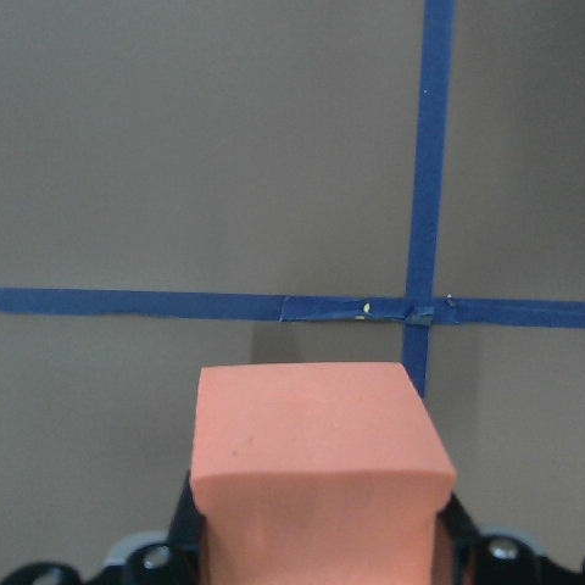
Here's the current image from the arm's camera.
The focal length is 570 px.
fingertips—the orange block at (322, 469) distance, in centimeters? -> 2.0
